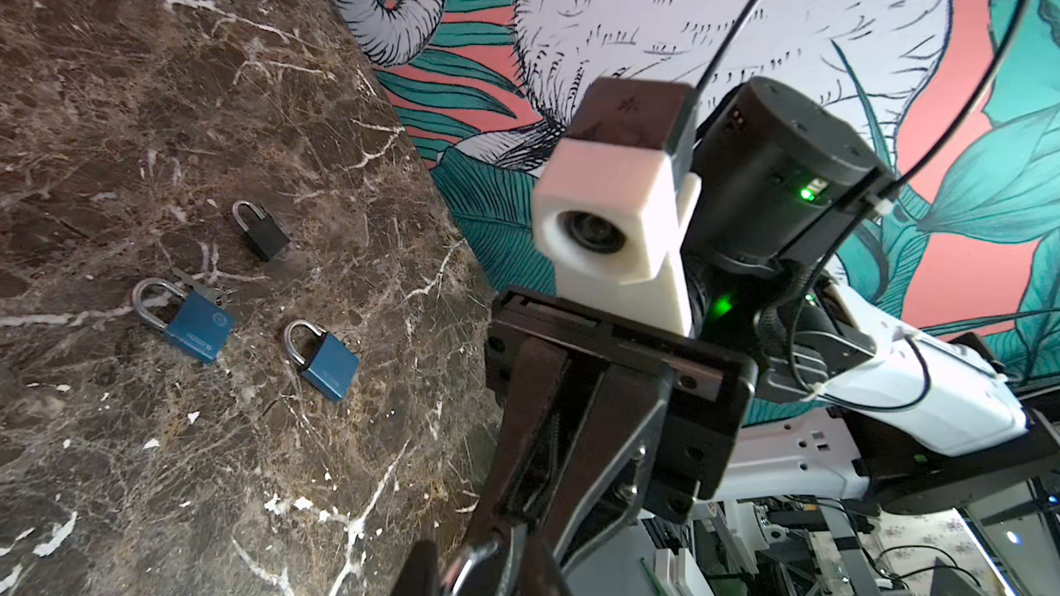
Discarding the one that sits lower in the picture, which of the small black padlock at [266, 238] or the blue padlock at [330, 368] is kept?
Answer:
The small black padlock.
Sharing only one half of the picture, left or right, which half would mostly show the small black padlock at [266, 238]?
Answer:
Left.
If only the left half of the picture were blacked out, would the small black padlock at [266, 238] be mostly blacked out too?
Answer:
Yes.
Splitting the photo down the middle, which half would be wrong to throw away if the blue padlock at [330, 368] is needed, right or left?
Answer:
Left.
